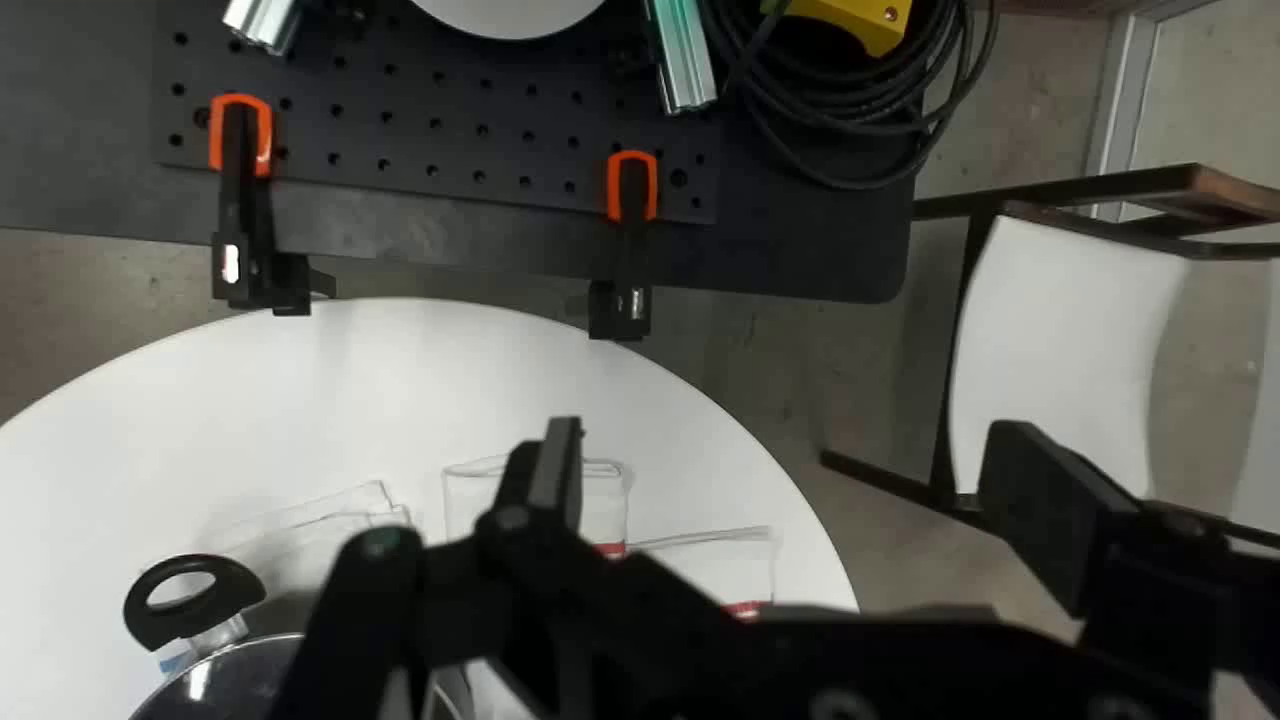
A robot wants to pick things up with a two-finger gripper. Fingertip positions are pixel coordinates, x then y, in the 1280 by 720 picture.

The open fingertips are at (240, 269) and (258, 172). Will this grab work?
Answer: No

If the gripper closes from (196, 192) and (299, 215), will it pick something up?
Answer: Yes

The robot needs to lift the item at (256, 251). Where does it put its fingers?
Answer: [[210, 199], [286, 205]]

